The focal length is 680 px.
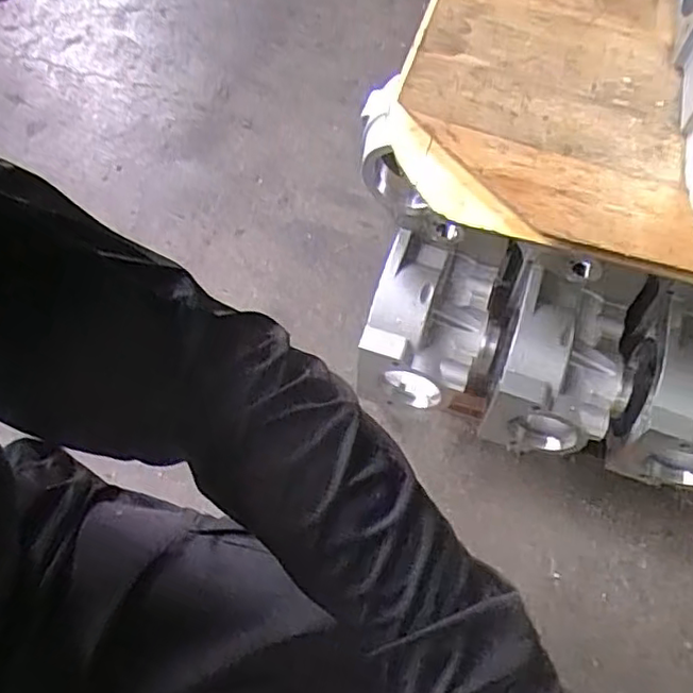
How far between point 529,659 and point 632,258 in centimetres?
40.7

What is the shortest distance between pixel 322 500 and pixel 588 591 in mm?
786

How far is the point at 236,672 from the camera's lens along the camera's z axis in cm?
51.3

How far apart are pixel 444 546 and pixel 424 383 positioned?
0.510 meters

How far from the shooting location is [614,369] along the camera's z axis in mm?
770

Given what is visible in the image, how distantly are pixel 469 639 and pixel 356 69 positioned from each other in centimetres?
136.2

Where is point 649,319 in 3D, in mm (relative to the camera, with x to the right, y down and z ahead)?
(354, -32, 795)

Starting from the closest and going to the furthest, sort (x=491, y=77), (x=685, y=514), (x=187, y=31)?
(x=491, y=77)
(x=685, y=514)
(x=187, y=31)

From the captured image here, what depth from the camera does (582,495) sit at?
38.92 inches

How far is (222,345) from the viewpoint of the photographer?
307 millimetres

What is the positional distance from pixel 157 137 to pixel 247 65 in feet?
0.985

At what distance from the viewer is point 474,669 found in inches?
10.81

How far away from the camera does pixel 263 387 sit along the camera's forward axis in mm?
308

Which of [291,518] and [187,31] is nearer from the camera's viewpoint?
[291,518]

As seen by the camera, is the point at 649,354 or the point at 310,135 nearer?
the point at 649,354

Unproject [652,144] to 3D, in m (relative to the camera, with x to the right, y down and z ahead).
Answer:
(0.290, -0.192, 0.645)

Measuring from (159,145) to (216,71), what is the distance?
0.847 ft

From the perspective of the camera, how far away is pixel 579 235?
59.5 centimetres

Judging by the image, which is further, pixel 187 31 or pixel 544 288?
pixel 187 31

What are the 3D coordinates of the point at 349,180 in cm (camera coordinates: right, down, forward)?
(0.5, -32.1, 131.4)

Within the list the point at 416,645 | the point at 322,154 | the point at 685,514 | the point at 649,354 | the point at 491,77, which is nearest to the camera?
the point at 416,645

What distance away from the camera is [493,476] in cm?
102.8

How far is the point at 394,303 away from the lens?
0.788m
